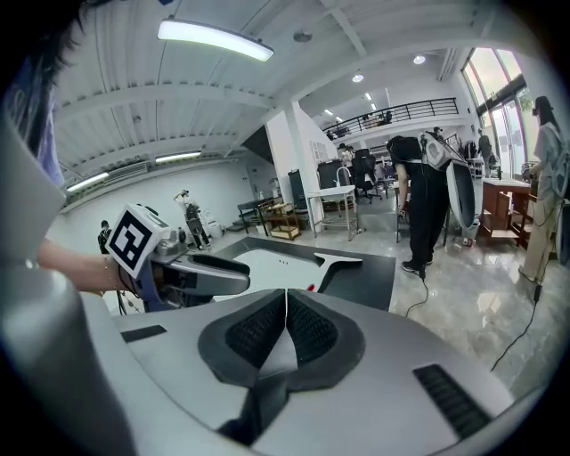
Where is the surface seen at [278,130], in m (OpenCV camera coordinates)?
(-0.206, -2.320, 2.936)

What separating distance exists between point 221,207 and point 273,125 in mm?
3345

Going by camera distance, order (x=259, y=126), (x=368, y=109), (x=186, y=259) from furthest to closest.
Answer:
1. (x=368, y=109)
2. (x=259, y=126)
3. (x=186, y=259)

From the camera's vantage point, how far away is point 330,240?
2161 millimetres

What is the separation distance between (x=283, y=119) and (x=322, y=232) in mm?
2958

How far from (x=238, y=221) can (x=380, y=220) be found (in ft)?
15.229

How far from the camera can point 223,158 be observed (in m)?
4.337

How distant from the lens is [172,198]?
354.9 cm

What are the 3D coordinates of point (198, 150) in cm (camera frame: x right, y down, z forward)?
(-233.4, -193.8, 292.7)

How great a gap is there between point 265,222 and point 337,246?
6.411ft

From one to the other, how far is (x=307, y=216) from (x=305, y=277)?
2409 mm

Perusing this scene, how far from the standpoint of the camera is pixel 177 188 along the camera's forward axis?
11.949 feet

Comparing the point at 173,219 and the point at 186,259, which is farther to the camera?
the point at 173,219

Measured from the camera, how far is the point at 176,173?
3559 millimetres

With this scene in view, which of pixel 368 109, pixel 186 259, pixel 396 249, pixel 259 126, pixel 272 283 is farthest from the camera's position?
pixel 368 109

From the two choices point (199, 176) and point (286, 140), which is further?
point (199, 176)

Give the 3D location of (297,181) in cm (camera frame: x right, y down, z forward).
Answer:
(23.0, -95.8, 290.7)

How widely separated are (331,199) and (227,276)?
6.898 ft

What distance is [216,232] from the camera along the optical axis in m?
4.212

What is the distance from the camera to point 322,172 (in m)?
2.546

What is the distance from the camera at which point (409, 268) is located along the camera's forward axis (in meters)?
1.036

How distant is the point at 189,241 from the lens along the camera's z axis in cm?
378.5

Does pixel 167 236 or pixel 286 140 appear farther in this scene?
pixel 286 140
